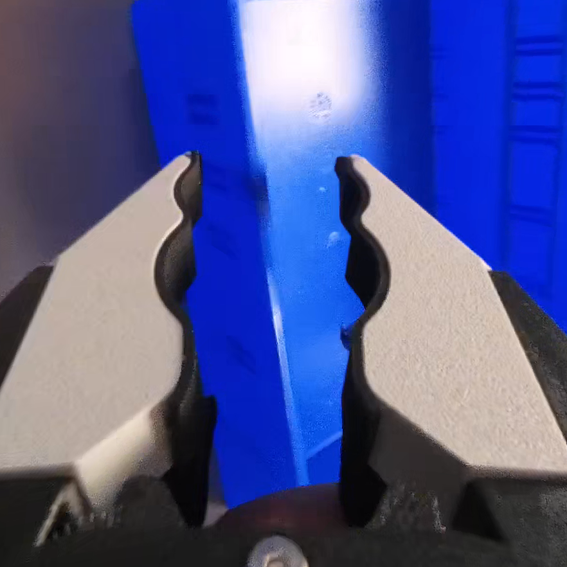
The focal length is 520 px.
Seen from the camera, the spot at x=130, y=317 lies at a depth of 8.5 centimetres.
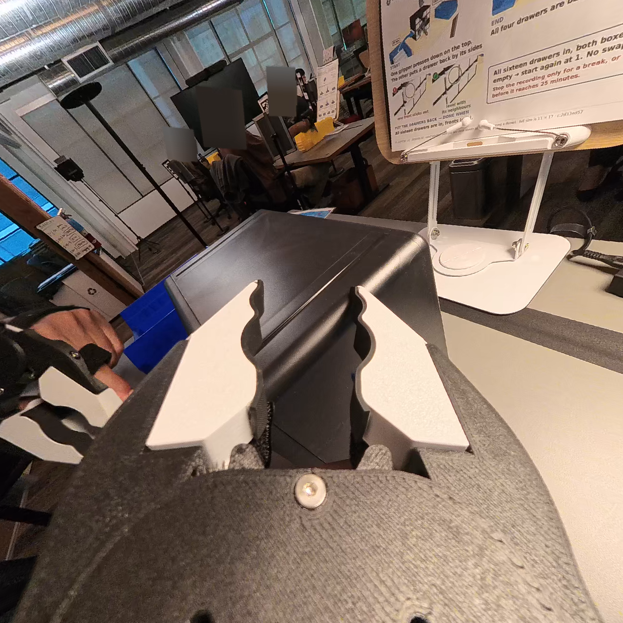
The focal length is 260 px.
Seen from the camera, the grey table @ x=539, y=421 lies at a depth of 24.9 centimetres.
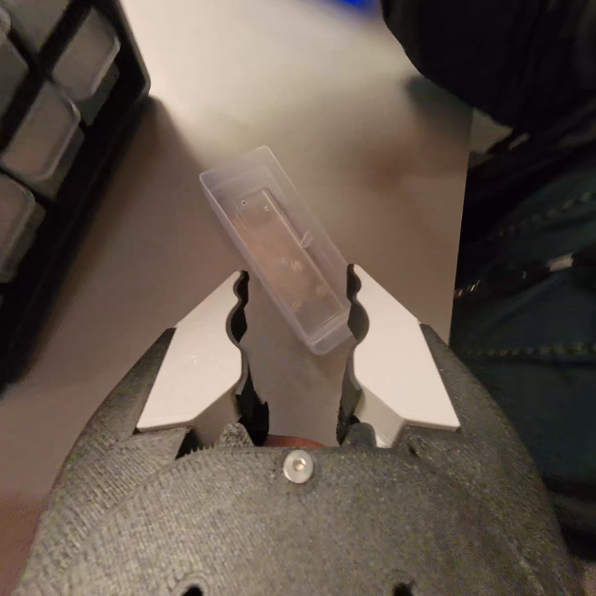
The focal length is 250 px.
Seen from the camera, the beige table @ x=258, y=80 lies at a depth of 23.8 centimetres.
